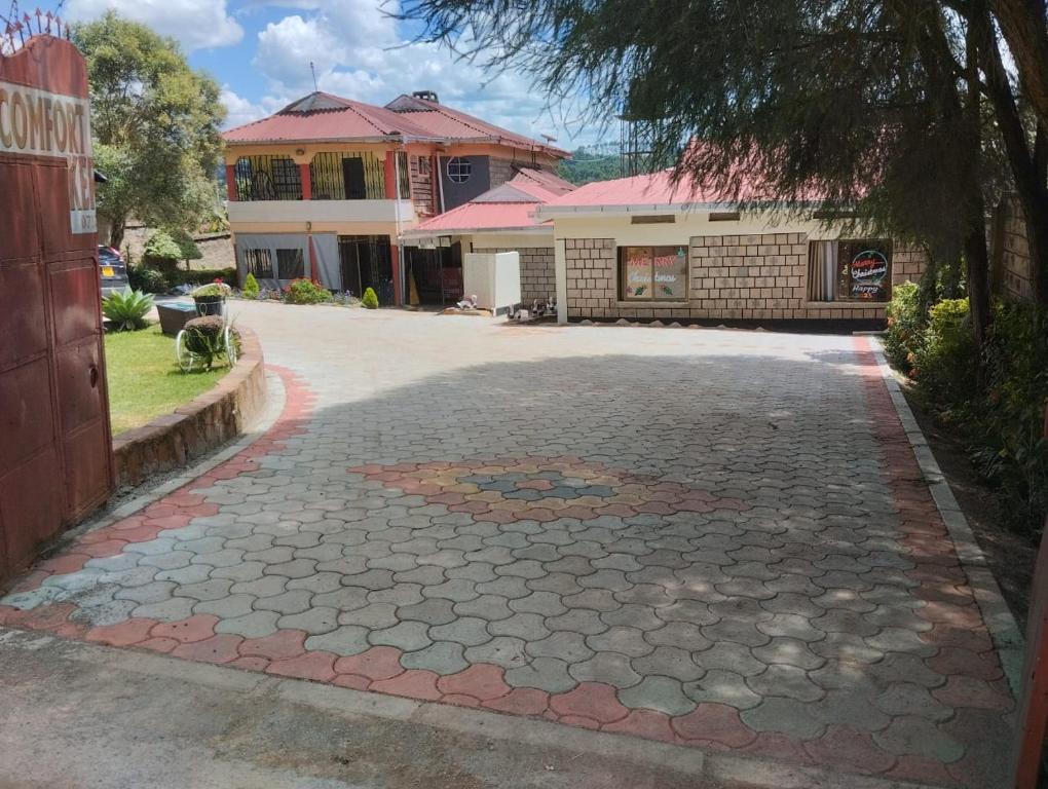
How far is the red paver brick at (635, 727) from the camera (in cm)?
327.5
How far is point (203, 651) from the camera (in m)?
3.857
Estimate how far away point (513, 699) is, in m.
3.445
